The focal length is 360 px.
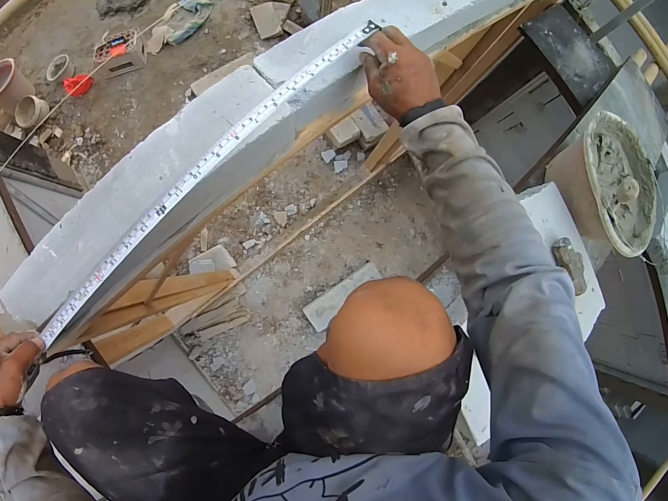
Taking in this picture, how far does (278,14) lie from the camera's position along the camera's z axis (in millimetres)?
2689

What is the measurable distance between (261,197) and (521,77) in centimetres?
198.8

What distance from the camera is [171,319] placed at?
1.930m

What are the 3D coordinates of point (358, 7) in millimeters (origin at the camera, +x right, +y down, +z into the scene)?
(47, -337, 413)

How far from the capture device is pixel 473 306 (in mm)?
343

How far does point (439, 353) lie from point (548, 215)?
49.3 centimetres

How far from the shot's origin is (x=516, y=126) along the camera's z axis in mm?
1796

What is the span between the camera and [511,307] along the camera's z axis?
0.276m

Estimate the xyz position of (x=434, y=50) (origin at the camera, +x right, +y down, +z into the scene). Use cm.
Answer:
(18.6, -34.3, 53.2)

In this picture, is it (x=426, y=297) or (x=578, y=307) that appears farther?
(x=578, y=307)

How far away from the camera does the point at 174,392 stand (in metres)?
0.344

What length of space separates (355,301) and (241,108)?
0.875ft

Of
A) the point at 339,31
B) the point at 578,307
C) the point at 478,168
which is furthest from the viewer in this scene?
the point at 578,307

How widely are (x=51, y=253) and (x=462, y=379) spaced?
1.608 ft

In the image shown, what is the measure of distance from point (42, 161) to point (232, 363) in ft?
7.083

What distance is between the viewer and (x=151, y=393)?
11.81 inches

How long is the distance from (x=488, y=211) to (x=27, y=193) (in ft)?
7.645

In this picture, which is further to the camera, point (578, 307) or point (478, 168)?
point (578, 307)

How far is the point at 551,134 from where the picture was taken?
1546mm

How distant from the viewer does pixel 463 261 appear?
0.347 meters

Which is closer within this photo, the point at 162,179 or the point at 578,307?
the point at 162,179

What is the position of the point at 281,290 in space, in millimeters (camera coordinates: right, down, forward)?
(-385, 298, 2594)

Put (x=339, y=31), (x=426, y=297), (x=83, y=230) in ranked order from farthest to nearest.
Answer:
(x=339, y=31)
(x=83, y=230)
(x=426, y=297)
